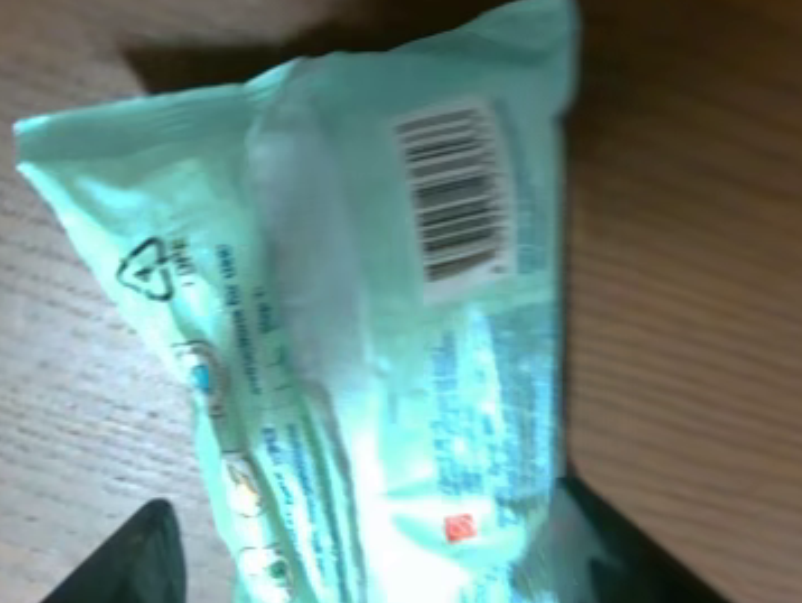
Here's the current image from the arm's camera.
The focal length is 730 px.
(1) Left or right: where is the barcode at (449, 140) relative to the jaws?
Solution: Right.
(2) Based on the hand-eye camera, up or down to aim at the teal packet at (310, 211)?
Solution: Up.
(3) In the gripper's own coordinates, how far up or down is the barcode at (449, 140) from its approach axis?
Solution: Up: 1.9 inches.
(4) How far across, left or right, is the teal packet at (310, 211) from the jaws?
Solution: Left: 0.2 inches.
